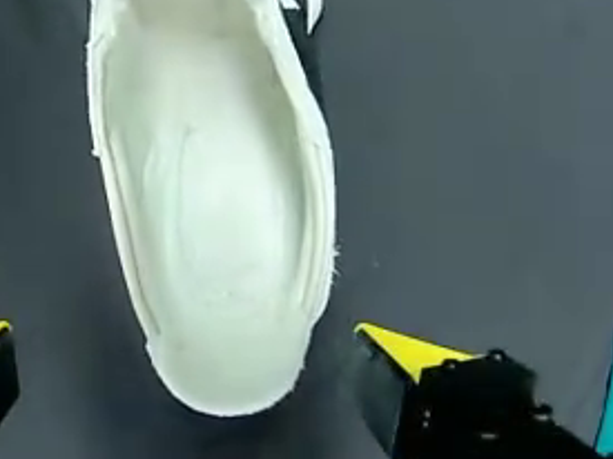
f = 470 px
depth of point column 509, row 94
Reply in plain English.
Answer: The camera is 25.2 centimeters from point column 509, row 94.
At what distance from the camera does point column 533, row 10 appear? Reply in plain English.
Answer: Maybe 24.9 centimeters.
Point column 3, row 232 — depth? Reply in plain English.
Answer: Maybe 22.2 centimeters.
